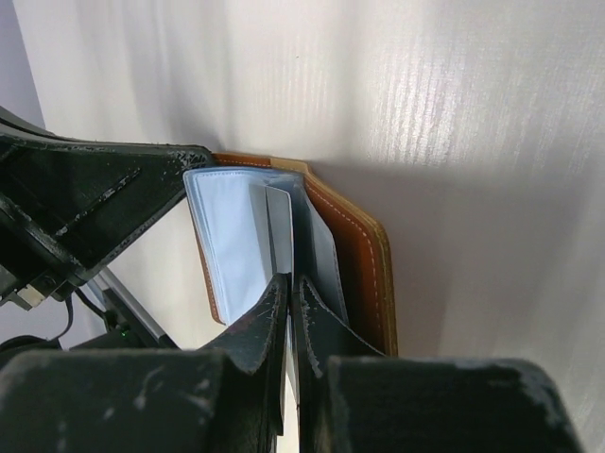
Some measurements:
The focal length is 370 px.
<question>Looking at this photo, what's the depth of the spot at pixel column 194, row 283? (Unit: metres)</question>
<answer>Roughly 0.268 m from the viewpoint.</answer>
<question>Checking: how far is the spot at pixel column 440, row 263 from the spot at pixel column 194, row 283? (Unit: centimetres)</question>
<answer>19.7 cm or so.</answer>
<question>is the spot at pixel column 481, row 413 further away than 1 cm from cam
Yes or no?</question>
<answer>yes</answer>
